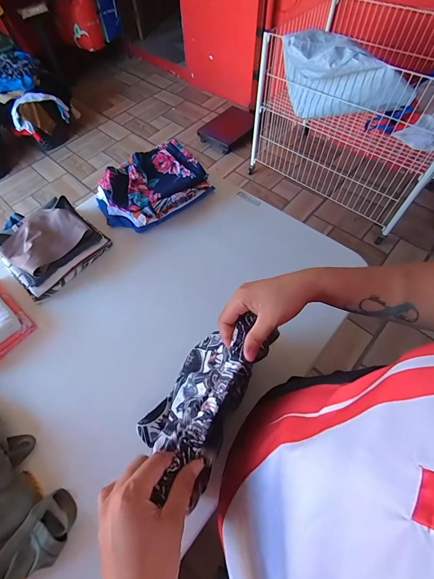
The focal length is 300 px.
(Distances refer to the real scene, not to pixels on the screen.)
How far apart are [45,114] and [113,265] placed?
177.0 centimetres

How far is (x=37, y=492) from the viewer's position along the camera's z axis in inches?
20.78

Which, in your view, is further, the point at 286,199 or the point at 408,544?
the point at 286,199

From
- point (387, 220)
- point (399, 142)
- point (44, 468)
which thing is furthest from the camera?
point (387, 220)

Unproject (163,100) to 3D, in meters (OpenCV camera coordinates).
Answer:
(-0.457, -1.616, 2.319)

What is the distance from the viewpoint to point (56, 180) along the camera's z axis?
1919mm

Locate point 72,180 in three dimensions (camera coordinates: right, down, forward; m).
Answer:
(-1.005, -0.763, 1.913)

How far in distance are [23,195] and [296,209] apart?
178.9cm

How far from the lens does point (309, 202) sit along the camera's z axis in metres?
1.764

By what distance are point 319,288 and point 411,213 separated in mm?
1638

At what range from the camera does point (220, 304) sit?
872mm

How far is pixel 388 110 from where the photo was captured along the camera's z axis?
1219mm

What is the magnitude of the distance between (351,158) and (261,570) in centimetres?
214.2

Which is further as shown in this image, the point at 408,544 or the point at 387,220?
the point at 387,220

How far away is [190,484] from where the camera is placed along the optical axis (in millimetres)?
306

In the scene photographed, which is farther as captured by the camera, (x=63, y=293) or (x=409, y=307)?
(x=63, y=293)

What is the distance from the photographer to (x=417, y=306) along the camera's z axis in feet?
1.196

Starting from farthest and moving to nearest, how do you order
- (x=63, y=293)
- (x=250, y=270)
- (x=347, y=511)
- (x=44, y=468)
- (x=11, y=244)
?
1. (x=250, y=270)
2. (x=63, y=293)
3. (x=11, y=244)
4. (x=44, y=468)
5. (x=347, y=511)

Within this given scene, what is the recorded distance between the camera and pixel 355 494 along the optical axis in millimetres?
208

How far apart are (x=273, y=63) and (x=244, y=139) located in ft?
1.745

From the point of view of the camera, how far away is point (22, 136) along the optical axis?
1.915 metres

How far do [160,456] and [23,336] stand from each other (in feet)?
1.659

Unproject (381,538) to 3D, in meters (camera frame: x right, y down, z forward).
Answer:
(0.086, 0.130, 0.184)
